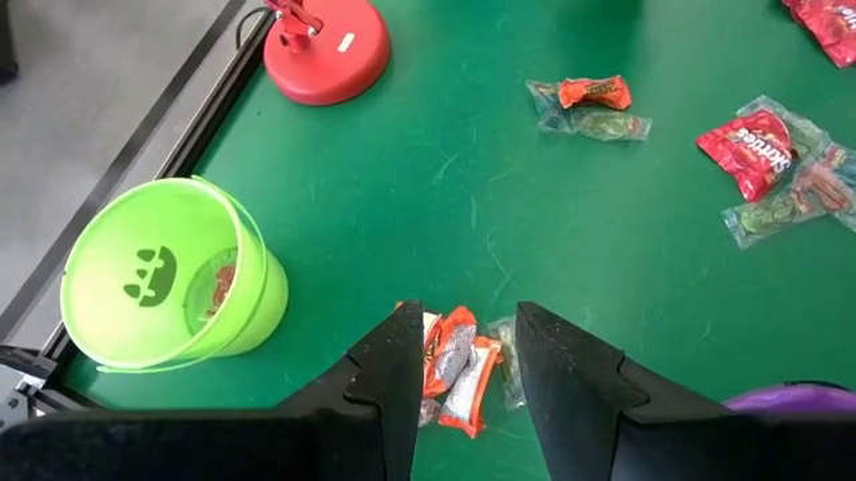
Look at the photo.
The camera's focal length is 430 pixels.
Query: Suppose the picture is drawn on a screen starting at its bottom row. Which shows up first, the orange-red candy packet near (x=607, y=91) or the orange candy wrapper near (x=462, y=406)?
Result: The orange candy wrapper.
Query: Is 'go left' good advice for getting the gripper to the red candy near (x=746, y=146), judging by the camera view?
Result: No.
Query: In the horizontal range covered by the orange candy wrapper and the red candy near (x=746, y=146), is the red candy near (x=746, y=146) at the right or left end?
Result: Right.
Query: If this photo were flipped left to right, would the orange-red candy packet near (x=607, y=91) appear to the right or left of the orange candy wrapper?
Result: Left.
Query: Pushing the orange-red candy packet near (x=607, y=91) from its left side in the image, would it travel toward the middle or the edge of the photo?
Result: The edge.
